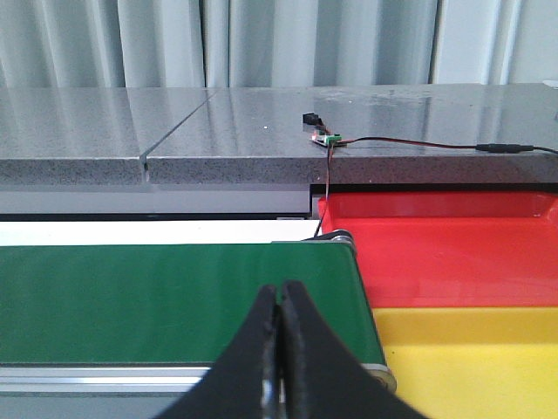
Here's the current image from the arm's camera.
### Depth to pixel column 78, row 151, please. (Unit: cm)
Approximately 60.2 centimeters.

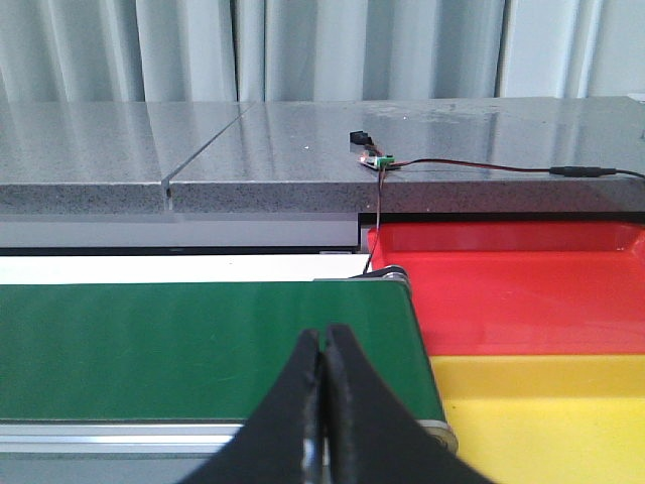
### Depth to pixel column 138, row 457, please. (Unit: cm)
Approximately 27.3 centimeters.

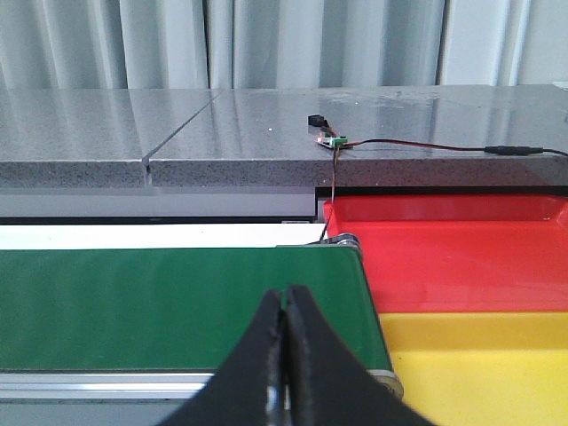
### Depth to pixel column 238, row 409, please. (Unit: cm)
Approximately 6.4 centimeters.

